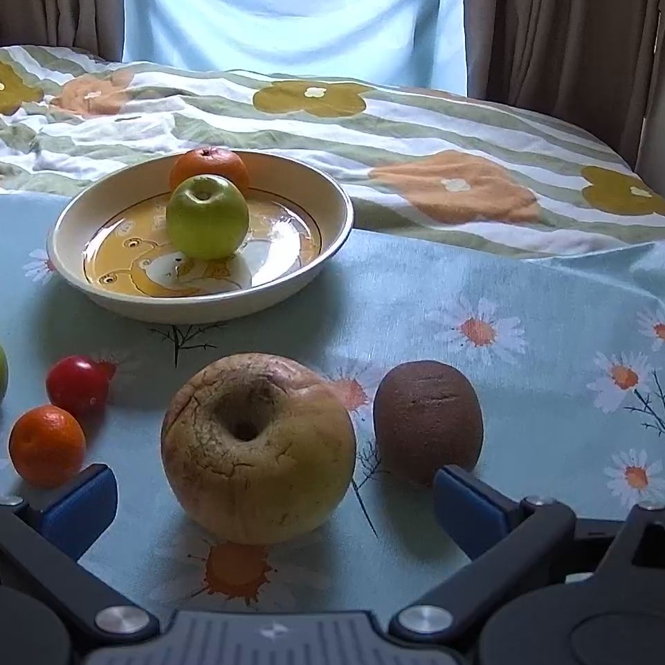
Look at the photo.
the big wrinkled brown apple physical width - 6.8 centimeters
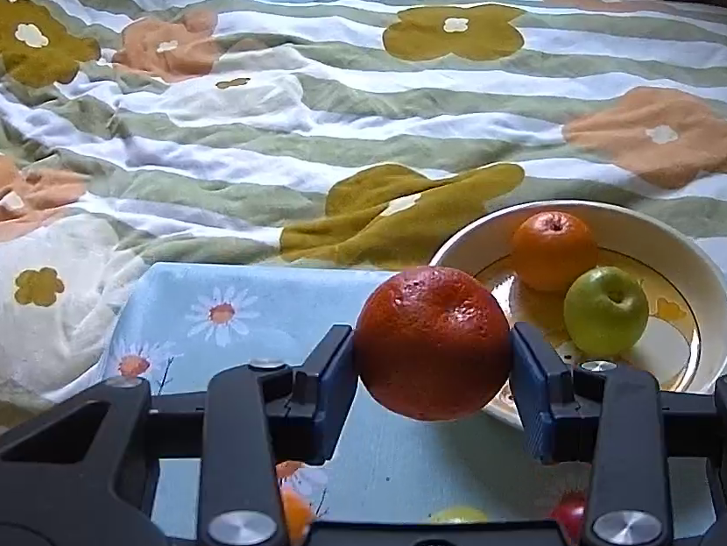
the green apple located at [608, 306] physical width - 5.0 centimeters
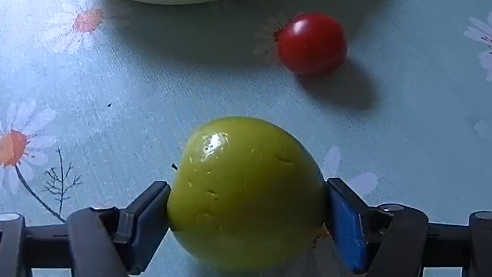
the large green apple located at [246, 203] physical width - 4.8 centimeters
